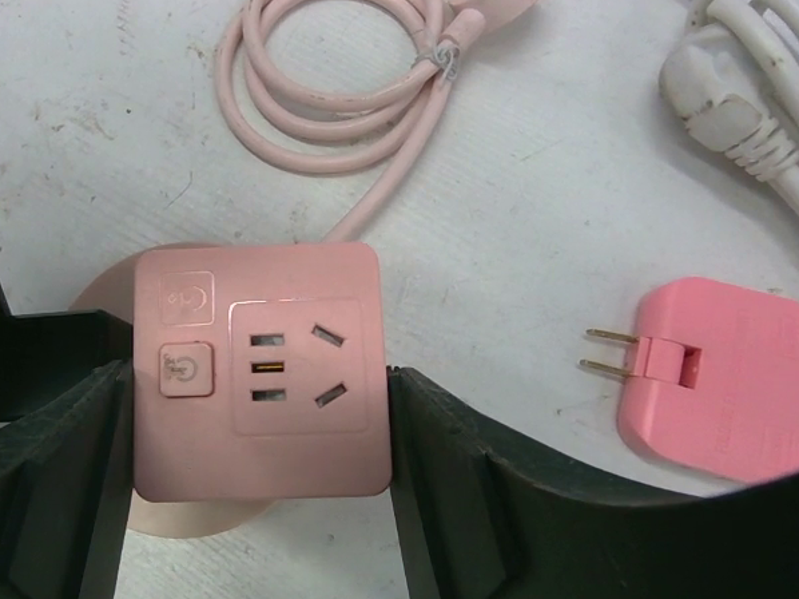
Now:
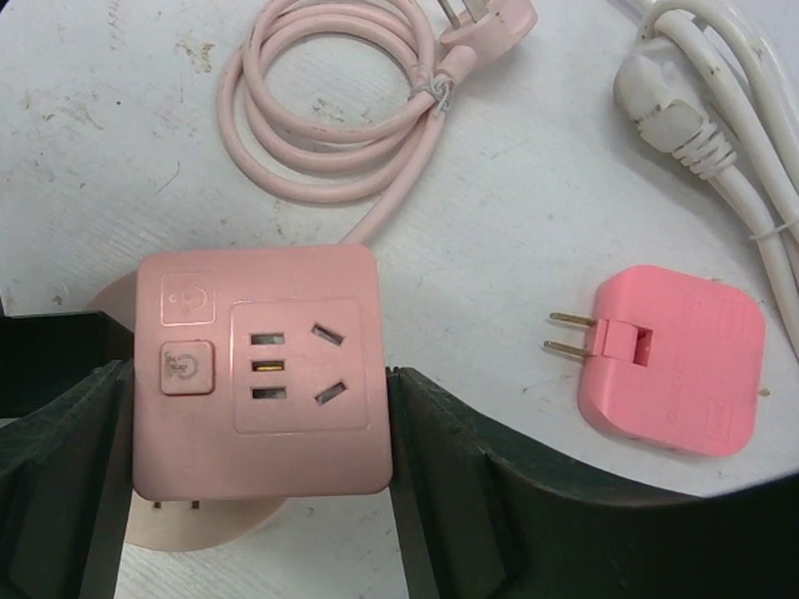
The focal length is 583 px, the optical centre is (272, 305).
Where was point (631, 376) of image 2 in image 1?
[676, 399]
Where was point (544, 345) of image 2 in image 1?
[580, 363]
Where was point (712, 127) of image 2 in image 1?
[773, 124]
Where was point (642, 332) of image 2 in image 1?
[689, 351]
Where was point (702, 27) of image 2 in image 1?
[761, 10]
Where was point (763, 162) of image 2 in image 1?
out of view
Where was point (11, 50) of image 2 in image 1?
[19, 59]
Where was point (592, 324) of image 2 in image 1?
[633, 341]
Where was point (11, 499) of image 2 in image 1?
on the gripper
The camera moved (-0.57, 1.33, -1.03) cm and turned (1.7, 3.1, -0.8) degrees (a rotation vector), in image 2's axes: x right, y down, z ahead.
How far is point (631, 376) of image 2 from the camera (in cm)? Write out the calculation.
Same point in image 1: (676, 399)
Lens distortion: small
With the camera's turn undone = (676, 399) rotated by (-1.7, -3.1, 0.8) degrees = (631, 419)
Parallax in y = 419 − 376 = 43 px
Pixels from centre = 419 − 305 = 114 px
Depth = (focal length × move down − pixels from centre × move ahead) / parallax = (583 × 1.33 − 114 × (-1.03)) / 43 = (775.39 − (-117.42)) / 43 = 892.81 / 43 = 20.8 cm
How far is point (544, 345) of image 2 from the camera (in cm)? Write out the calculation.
Same point in image 1: (580, 363)
Lens distortion: small
With the camera's turn undone = (580, 363) rotated by (-1.7, -3.1, 0.8) degrees = (541, 383)
Parallax in y = 383 − 345 = 38 px
Pixels from centre = 383 − 305 = 78 px
Depth = (focal length × move down − pixels from centre × move ahead) / parallax = (583 × 1.33 − 78 × (-1.03)) / 38 = (775.39 − (-80.34)) / 38 = 855.73 / 38 = 22.5 cm
